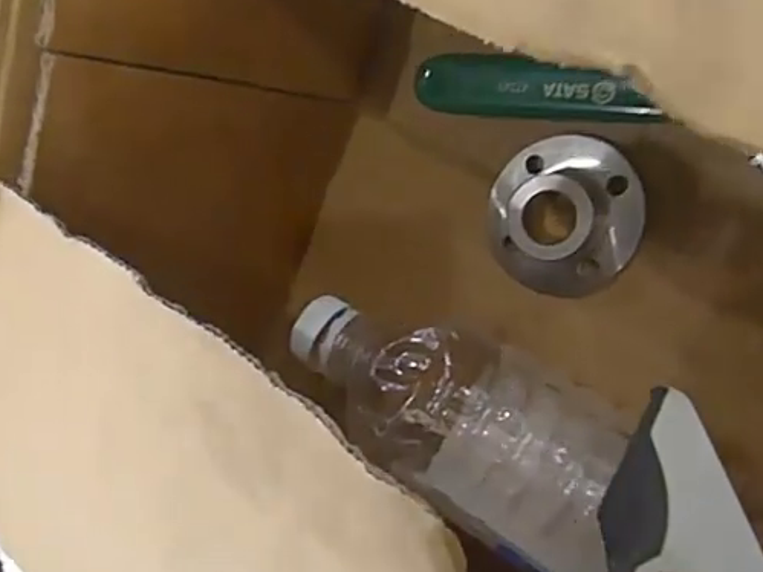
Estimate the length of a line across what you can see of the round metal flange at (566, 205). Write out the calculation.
Actual size ≈ 6.0 cm
Opposite edges: (566, 132), (566, 297)
Size in the image = 297 - 132 = 165 px
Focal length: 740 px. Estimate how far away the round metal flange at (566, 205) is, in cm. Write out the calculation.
Depth = focal length × actual size / size in the image = 740 × 6.0 / 165 = 26.9 cm
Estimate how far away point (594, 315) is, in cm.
26.9
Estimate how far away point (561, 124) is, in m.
0.266
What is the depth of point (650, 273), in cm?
25.6
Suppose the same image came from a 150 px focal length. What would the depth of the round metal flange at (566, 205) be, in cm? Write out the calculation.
Depth = focal length × actual size / size in the image = 150 × 6.0 / 165 = 5.5 cm
